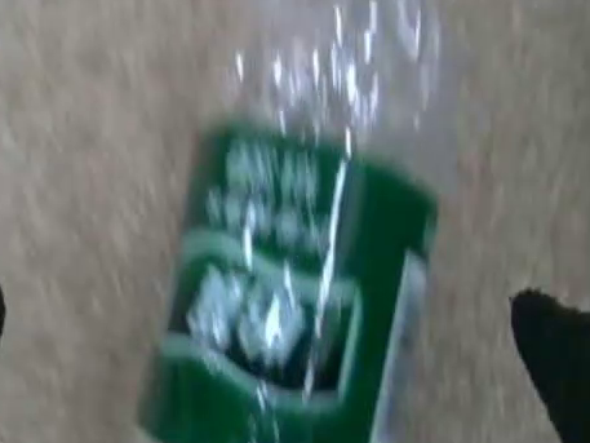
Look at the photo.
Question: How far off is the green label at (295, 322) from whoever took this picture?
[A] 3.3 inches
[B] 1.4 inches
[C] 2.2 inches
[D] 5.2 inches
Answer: D

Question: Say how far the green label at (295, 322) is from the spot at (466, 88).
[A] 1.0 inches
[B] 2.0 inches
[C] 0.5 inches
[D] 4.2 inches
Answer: D

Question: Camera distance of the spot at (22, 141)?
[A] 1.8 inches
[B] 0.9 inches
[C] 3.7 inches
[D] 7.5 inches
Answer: D

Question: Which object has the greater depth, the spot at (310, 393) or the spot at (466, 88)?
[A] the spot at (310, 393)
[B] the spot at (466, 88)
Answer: B

